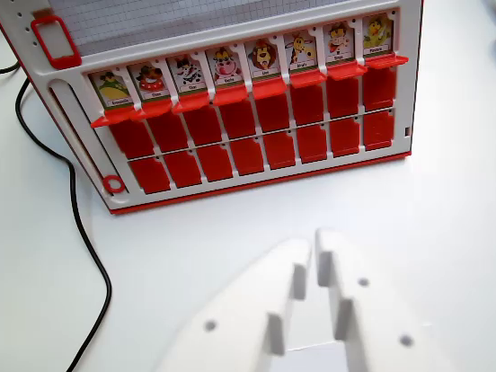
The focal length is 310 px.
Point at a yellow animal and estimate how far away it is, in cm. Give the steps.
Position in the image: (380, 27)
Endpoints: (367, 31), (391, 31)
Size in the image = 391 - 367 = 24 px
Real size ~ 1.9 cm
Distance = focal length * real size / size in the image = 310 * 1.9 / 24 = 24.5 cm
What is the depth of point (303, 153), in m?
0.29
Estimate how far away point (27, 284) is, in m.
0.29
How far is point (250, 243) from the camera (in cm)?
29.8
